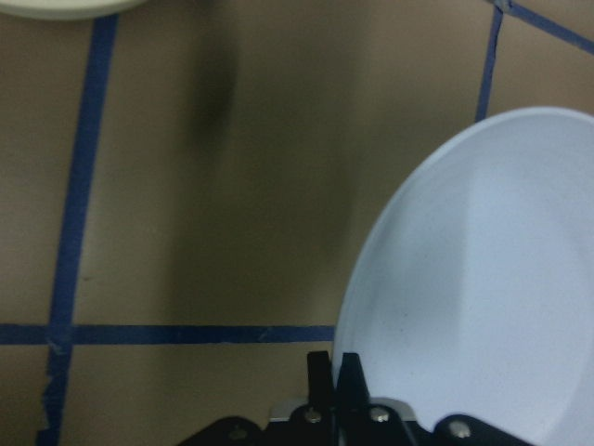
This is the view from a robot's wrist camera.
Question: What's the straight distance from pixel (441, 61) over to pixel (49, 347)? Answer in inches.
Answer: 11.1 inches

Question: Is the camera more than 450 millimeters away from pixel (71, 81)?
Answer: Nope

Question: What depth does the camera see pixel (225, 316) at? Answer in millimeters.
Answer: 238 millimeters

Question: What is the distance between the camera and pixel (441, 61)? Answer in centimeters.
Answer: 28.4 centimeters

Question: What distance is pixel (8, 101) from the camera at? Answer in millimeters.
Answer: 187 millimeters

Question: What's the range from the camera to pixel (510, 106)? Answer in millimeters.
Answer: 315 millimeters

